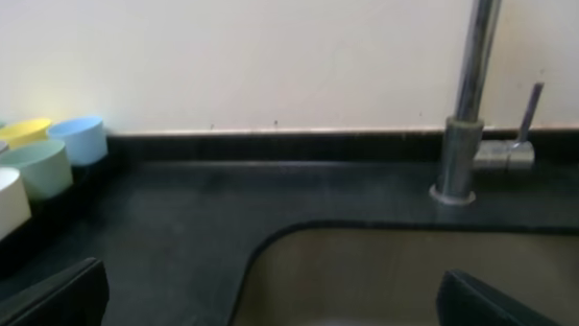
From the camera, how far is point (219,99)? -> roughly 19.3 in
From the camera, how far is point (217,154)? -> roughly 20.4 in
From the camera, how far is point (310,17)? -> roughly 16.7 in
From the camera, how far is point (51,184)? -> roughly 15.6 in
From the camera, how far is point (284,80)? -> roughly 18.3 in
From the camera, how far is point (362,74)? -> roughly 17.7 in
